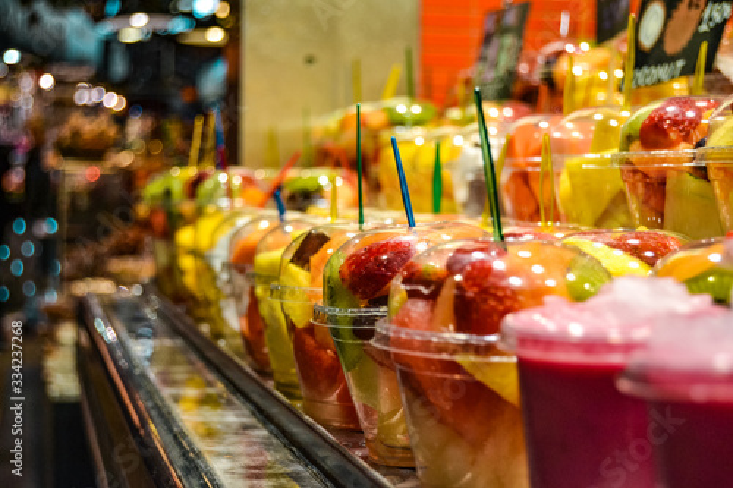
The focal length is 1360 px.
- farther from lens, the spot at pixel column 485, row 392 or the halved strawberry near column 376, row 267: The halved strawberry near column 376, row 267
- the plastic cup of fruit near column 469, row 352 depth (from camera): 25.0 in
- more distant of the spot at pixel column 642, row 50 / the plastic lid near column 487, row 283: The spot at pixel column 642, row 50
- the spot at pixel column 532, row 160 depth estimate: 39.2 in
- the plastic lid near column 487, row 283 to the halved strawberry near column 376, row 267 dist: 5.6 in
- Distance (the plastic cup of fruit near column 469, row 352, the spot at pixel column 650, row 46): 18.6 in
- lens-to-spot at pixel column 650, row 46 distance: 40.5 in
